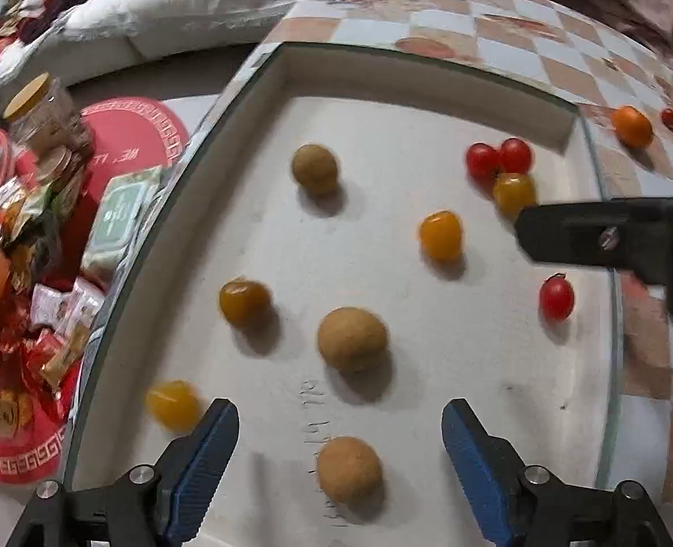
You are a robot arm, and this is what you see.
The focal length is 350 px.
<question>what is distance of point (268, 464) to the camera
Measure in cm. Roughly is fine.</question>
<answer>About 13 cm.</answer>
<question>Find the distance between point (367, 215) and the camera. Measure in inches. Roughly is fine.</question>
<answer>About 7 in.</answer>
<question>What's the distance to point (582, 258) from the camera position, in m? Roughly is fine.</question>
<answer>About 0.08 m.</answer>
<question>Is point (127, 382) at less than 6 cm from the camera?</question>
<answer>No.</answer>
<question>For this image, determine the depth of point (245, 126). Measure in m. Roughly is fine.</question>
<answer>About 0.19 m.</answer>
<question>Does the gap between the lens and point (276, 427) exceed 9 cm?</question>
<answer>Yes.</answer>
